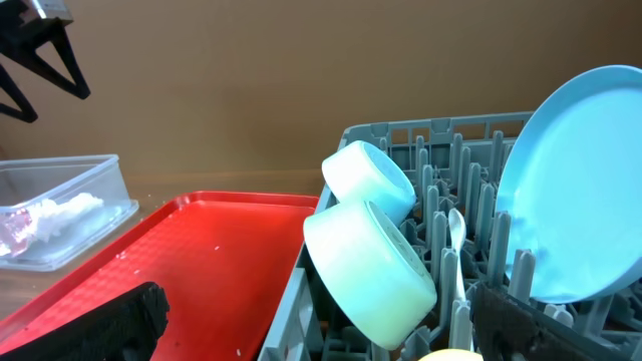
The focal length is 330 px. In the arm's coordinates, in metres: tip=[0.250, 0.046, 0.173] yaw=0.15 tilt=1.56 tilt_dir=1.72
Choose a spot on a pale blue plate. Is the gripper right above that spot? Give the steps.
Pale blue plate: pixel (577, 191)
Where the gripper would land: below the picture
Offset right in the picture ~ 0.213 m
Offset up in the picture ~ 0.178 m
Picture right, in the arm's axes = (cos(yaw), sin(yaw)) = (cos(0.15), sin(0.15)) = (0.989, 0.149)
Picture up, in the arm's axes = (-sin(yaw), cos(yaw)) = (-0.149, 0.989)
Move = offset right * picture right + offset up * picture up = 0.213 * (0.989, 0.149) + 0.178 * (-0.149, 0.989) = (0.184, 0.208) m
Target = tip + move = (0.250, 0.046) + (0.184, 0.208) = (0.434, 0.254) m
Length of the move = sqrt(0.184**2 + 0.208**2) = 0.278 m
Lined up (within 0.02 m)? 0.278 >= 0.02, so no
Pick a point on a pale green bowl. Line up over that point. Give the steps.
Pale green bowl: pixel (371, 271)
Where the gripper would land: below the picture
Offset right in the picture ~ 0.023 m
Offset up in the picture ~ 0.077 m
Picture right, in the arm's axes = (cos(yaw), sin(yaw)) = (cos(0.15), sin(0.15)) = (0.989, 0.149)
Picture up, in the arm's axes = (-sin(yaw), cos(yaw)) = (-0.149, 0.989)
Move = offset right * picture right + offset up * picture up = 0.023 * (0.989, 0.149) + 0.077 * (-0.149, 0.989) = (0.011, 0.080) m
Target = tip + move = (0.250, 0.046) + (0.011, 0.080) = (0.261, 0.126) m
Length of the move = sqrt(0.011**2 + 0.080**2) = 0.081 m
Lined up before moving (within 0.02 m)? 0.081 >= 0.02, so no
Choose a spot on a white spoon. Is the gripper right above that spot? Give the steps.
White spoon: pixel (456, 236)
Where the gripper would land: below the picture
Offset right in the picture ~ 0.123 m
Offset up in the picture ~ 0.206 m
Picture right, in the arm's axes = (cos(yaw), sin(yaw)) = (cos(0.15), sin(0.15)) = (0.989, 0.149)
Picture up, in the arm's axes = (-sin(yaw), cos(yaw)) = (-0.149, 0.989)
Move = offset right * picture right + offset up * picture up = 0.123 * (0.989, 0.149) + 0.206 * (-0.149, 0.989) = (0.091, 0.222) m
Target = tip + move = (0.250, 0.046) + (0.091, 0.222) = (0.341, 0.268) m
Length of the move = sqrt(0.091**2 + 0.222**2) = 0.240 m
Lined up (within 0.02 m)? 0.240 >= 0.02, so no
